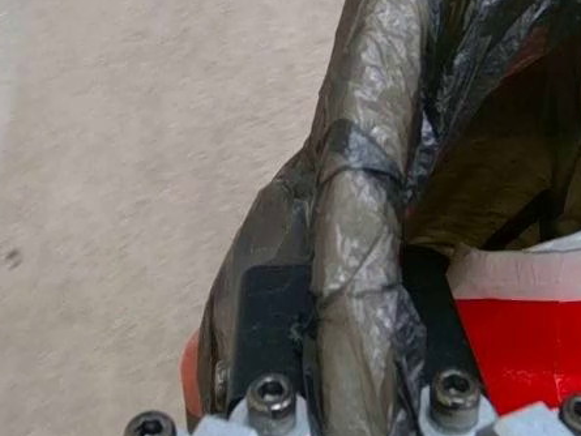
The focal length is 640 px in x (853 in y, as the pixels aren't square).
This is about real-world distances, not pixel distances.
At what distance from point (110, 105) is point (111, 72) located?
1.96 inches

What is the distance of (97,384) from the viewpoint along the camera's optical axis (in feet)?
1.802

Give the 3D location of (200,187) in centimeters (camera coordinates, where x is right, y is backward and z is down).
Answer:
(-9.6, -67.0, -2.5)

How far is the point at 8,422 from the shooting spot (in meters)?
0.536

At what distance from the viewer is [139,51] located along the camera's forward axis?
805mm

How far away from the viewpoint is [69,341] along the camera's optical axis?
575 millimetres

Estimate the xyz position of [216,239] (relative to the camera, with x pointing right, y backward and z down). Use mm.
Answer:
(-74, -628, 15)

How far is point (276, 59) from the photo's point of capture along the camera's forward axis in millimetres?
778

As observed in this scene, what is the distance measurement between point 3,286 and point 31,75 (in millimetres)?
261

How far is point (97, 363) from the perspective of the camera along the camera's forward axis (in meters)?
0.561

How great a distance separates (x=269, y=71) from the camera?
2.523ft

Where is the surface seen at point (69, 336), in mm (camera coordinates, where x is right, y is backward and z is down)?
(-201, -578, 80)

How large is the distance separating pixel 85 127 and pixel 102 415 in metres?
0.297

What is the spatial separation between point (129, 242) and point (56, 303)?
82mm

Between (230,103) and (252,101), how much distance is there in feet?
0.085

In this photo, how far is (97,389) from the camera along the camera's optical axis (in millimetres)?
546

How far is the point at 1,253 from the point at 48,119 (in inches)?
6.23

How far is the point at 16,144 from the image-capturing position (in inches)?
28.58
